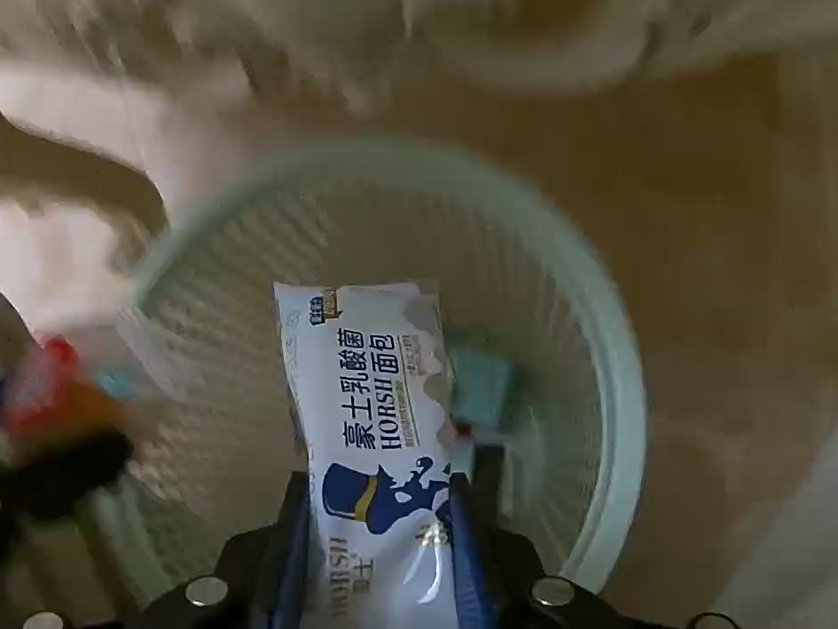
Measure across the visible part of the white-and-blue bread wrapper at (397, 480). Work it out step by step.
Actual size ≈ 3.1 cm
Edge pixels: (310, 485), (448, 478)
Apparent size = √((448 - 310)² + (485 - 478)²) = 138 px
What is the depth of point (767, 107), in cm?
36.3
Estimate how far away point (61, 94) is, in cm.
69.2
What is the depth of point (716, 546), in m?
0.32
